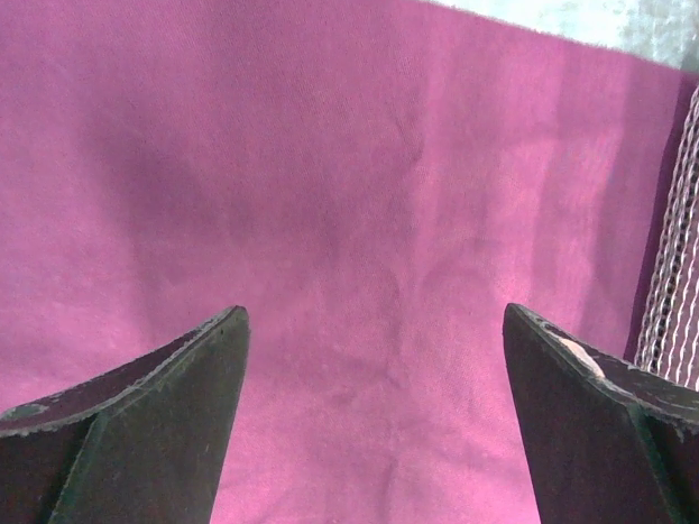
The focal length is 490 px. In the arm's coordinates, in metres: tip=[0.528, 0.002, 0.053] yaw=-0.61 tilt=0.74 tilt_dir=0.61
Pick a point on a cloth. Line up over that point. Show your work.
Cloth: at (350, 159)
Where the gripper would land: (343, 285)
Gap right in the image ≈ 0.003 m
Gap up in the image ≈ 0.048 m
Image right, in the arm's axes = (cos(yaw), sin(yaw)) = (cos(-0.61), sin(-0.61)) = (0.820, -0.573)
Image up, in the arm's axes = (-sin(yaw), cos(yaw)) = (0.573, 0.820)
Move = gap right × image right + gap up × image up = 0.003 × (0.820, -0.573) + 0.048 × (0.573, 0.820) = (0.030, 0.038) m
New position = tip + move = (0.528, 0.002) + (0.030, 0.038) = (0.558, 0.040) m
Length of the move = √(0.030² + 0.038²) = 0.048 m
Lined up already (within 0.02 m)? 0.048 ≥ 0.02, so no
